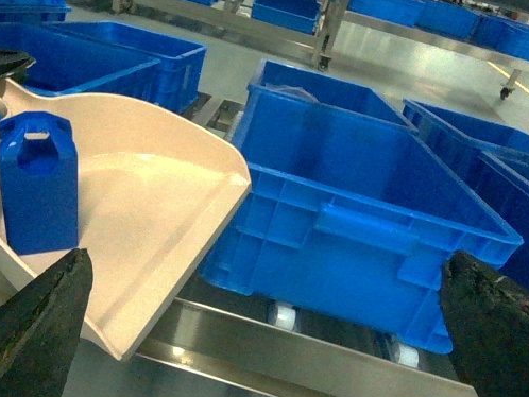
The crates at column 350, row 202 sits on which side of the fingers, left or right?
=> Right, as far as I can tell.
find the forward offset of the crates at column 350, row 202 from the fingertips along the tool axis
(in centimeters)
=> Estimated 29.4 cm.
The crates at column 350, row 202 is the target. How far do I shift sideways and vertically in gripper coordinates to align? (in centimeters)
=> The gripper should go 12.5 cm right and 17.3 cm down.
